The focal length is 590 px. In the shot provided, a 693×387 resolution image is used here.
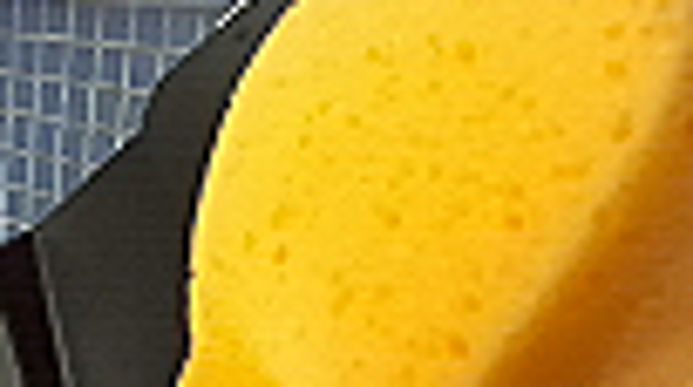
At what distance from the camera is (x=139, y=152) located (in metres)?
0.426

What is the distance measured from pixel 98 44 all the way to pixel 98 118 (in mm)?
91

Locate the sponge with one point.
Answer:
(485,193)

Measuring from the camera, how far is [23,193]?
0.791m

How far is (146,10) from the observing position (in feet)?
2.242

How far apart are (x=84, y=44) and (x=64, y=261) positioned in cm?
38.7

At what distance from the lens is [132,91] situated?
69.7 cm

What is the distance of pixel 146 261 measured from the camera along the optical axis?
1.295ft

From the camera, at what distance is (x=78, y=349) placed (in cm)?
42.6

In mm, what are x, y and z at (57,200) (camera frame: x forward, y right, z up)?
(763, -387, -8)

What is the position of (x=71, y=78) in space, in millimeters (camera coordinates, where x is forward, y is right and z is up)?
(743, -354, 149)

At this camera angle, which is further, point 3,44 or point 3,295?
point 3,44

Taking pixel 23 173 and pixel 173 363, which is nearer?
pixel 173 363

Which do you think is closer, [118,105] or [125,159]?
[125,159]

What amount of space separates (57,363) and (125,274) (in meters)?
0.102

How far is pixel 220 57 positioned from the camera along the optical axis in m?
0.329

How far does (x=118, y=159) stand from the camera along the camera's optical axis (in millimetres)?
438

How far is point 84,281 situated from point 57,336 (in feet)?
0.171
